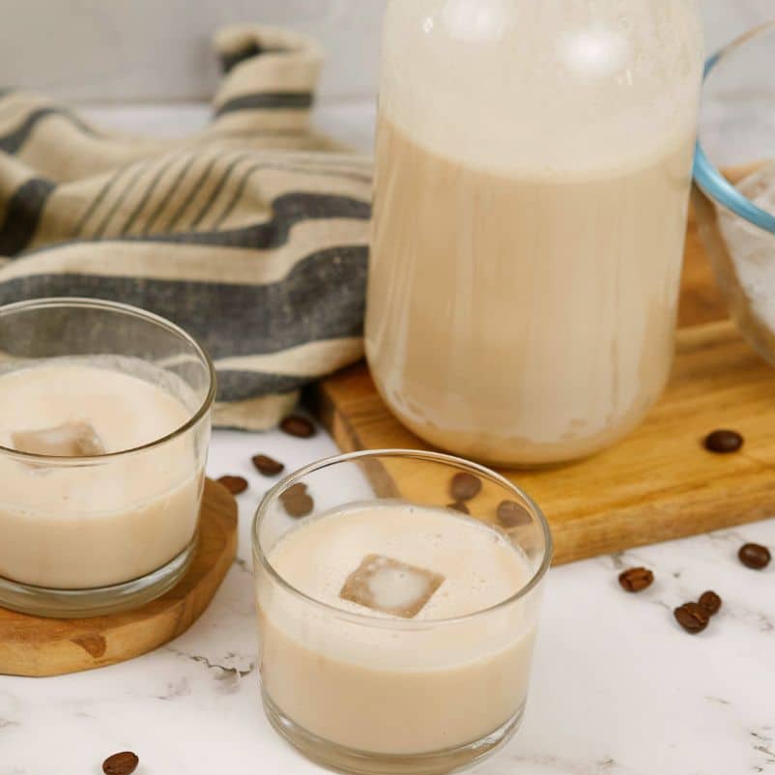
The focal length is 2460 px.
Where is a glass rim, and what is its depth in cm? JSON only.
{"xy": [392, 620], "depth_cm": 63.4}
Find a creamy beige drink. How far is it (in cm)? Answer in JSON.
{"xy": [524, 300], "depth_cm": 72.1}
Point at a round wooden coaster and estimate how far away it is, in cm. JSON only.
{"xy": [38, 637], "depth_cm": 70.2}
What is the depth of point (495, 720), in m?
0.67
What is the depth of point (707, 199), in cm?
78.7
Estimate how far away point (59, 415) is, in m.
0.72
